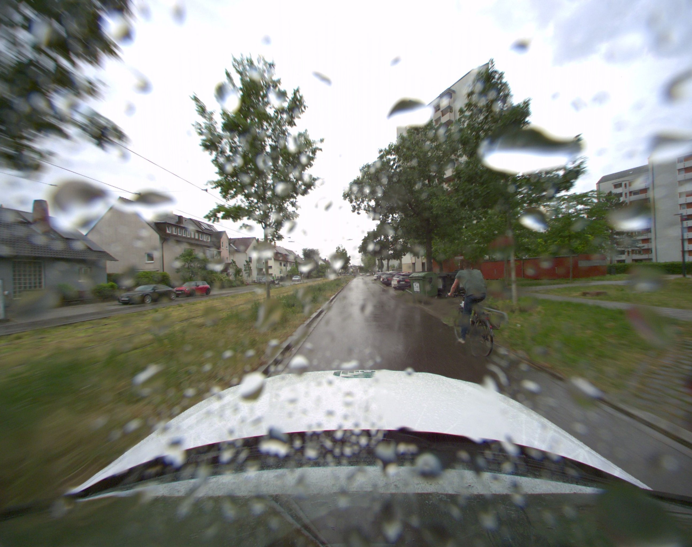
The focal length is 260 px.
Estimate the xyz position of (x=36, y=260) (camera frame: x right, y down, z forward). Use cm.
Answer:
(-2407, -88, 1980)

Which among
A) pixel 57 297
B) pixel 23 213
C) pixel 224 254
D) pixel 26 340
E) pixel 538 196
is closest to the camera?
pixel 538 196

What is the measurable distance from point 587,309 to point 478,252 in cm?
1505

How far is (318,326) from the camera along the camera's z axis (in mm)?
7601

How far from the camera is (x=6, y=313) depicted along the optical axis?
11.9 metres

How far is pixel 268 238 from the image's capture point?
25.2 ft

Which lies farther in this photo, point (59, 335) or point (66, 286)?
point (66, 286)

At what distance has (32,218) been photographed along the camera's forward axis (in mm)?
22679

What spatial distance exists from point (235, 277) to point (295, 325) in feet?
138

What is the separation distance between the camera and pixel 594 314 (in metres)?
6.53

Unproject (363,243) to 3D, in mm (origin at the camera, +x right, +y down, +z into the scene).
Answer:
(2097, -4480, 41961)

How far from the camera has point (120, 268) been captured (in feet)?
106

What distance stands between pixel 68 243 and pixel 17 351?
24.1 meters

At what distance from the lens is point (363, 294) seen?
18.6 metres

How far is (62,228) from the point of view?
79.5 feet

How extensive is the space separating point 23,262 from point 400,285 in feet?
91.9

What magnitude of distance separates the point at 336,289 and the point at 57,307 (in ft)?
61.1

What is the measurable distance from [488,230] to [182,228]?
128 feet

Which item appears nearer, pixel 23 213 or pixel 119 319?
pixel 119 319

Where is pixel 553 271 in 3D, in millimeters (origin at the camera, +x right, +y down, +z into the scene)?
(19860, -36, 25420)

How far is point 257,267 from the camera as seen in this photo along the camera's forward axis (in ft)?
209

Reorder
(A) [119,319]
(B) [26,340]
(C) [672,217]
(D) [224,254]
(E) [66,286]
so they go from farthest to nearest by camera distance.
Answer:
(C) [672,217], (D) [224,254], (E) [66,286], (A) [119,319], (B) [26,340]
